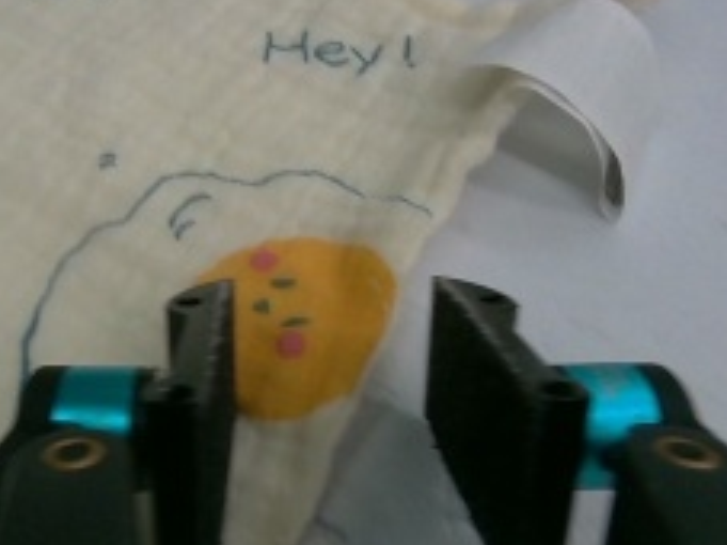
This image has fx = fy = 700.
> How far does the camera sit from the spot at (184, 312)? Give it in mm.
87
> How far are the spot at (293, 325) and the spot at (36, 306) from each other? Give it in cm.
4.1
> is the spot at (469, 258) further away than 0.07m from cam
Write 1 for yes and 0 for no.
1
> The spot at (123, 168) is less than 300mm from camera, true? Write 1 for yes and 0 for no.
1
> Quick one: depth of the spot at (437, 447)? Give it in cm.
11.0
